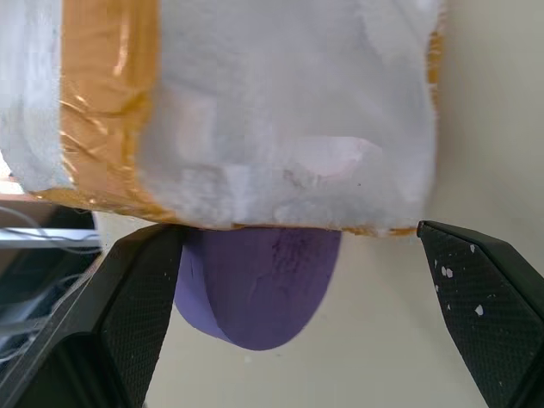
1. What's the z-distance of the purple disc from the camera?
10.2 cm
